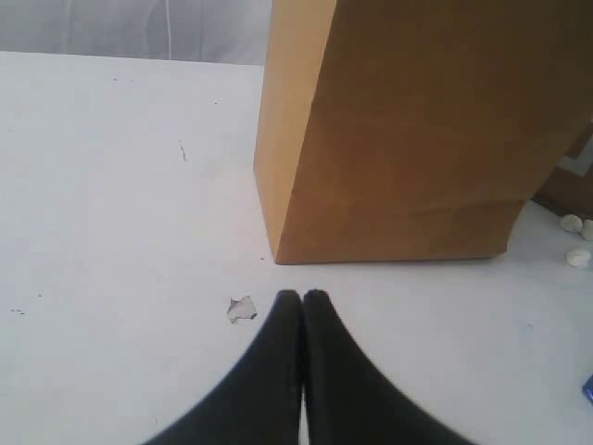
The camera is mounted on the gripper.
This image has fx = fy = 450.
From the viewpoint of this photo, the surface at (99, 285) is 0.320 meters away.
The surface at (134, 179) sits 0.429 meters from the camera.
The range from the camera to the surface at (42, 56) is 0.616 meters.
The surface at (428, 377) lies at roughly 0.307 meters from the camera.
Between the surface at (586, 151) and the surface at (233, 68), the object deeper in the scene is the surface at (233, 68).
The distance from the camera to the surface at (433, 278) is 0.390 meters.
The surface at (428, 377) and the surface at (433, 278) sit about 0.102 meters from each other.
